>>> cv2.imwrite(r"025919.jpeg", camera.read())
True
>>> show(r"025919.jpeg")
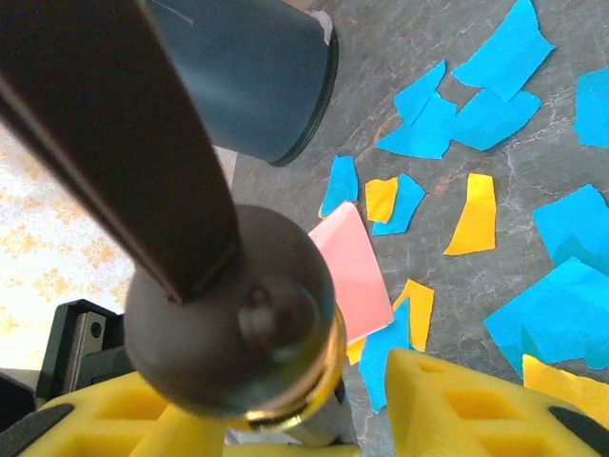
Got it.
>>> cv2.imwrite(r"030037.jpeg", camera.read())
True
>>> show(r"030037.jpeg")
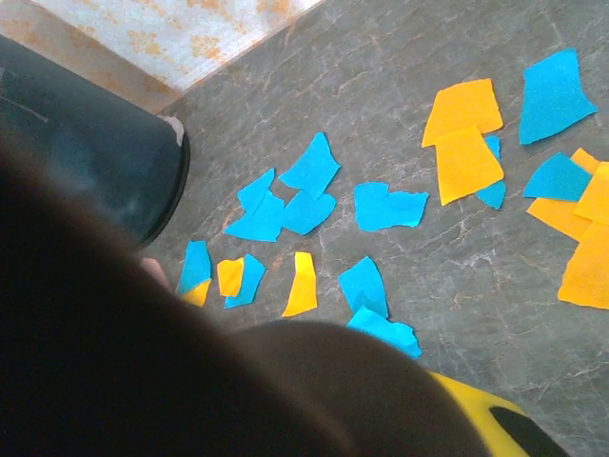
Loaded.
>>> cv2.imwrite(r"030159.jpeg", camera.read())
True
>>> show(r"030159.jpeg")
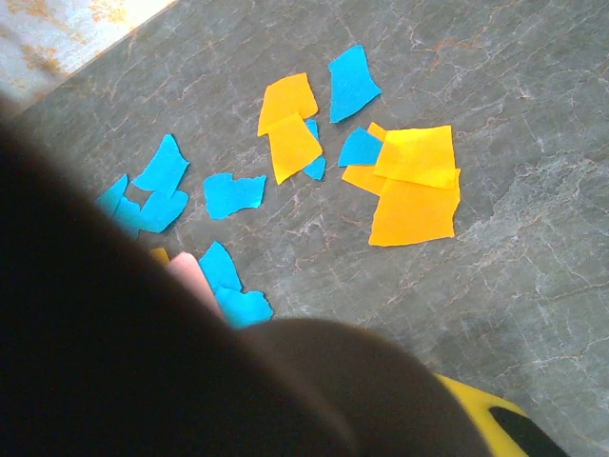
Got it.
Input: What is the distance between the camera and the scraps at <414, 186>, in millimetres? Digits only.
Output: 286
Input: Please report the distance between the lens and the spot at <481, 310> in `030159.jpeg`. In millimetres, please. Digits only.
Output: 245
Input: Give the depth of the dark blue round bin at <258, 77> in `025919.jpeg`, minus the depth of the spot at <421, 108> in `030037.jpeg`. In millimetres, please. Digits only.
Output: 112
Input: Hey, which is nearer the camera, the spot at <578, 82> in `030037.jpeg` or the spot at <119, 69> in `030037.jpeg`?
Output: spot at <578, 82> in `030037.jpeg`
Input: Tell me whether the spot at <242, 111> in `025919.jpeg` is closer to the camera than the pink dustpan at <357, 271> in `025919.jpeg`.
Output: No.
